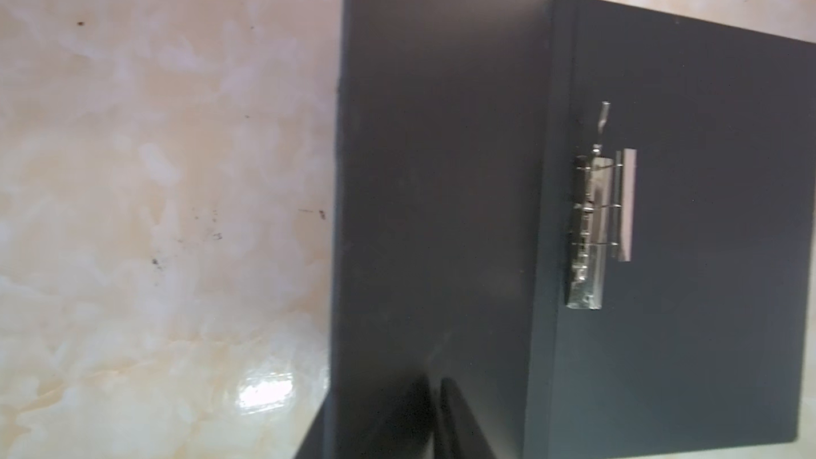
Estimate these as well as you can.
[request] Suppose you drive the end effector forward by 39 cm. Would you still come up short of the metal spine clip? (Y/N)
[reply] N
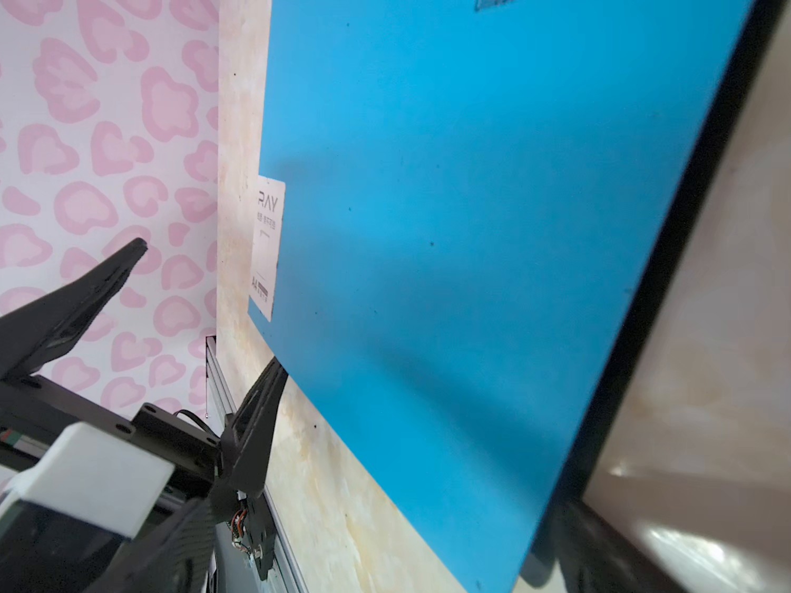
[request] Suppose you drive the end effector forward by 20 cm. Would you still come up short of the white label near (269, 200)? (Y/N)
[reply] N
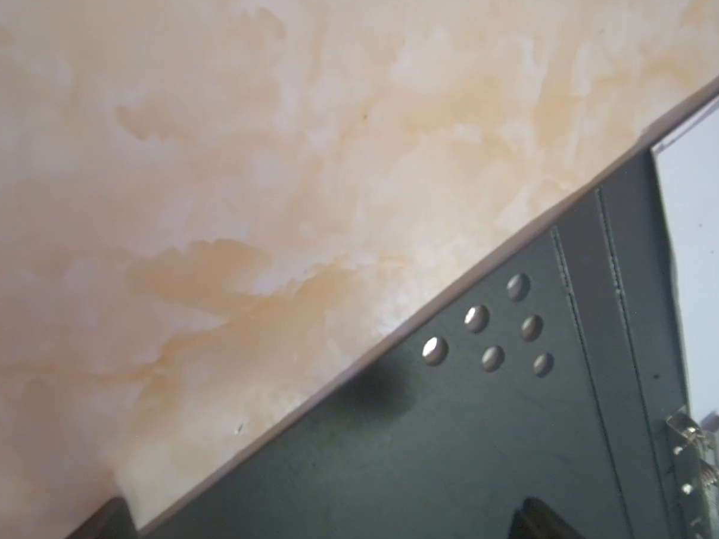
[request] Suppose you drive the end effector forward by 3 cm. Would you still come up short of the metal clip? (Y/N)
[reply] Y
